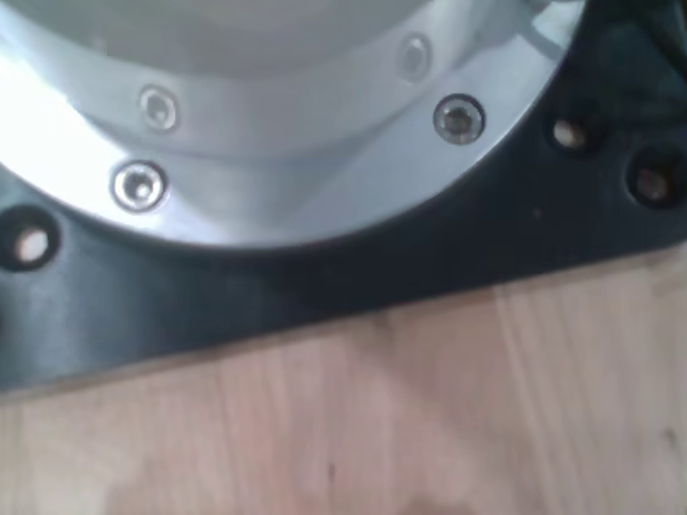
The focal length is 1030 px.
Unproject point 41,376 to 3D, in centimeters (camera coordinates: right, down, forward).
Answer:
(-5.2, 2.1, 18.3)

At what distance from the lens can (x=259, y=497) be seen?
18.6 cm

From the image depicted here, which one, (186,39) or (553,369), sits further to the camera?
(553,369)

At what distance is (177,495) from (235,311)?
3.4 centimetres

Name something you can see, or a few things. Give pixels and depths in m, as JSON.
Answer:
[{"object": "silver flange", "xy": [259, 119], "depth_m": 0.123}]

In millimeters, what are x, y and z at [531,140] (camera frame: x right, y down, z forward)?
(31, -19, 171)

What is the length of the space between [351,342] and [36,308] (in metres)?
0.056

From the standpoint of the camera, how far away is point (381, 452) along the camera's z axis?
0.187 metres

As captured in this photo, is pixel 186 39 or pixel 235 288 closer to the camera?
pixel 186 39

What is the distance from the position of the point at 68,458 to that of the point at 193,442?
0.022 m

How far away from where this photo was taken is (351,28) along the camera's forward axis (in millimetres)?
103

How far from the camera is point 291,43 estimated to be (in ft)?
0.336

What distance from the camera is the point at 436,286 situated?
7.33 inches

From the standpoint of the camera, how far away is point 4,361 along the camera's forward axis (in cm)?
18.3

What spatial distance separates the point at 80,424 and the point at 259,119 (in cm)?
8.7

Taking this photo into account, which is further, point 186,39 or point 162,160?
point 162,160

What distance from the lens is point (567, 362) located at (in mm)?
189

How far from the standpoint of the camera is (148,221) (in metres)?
0.167
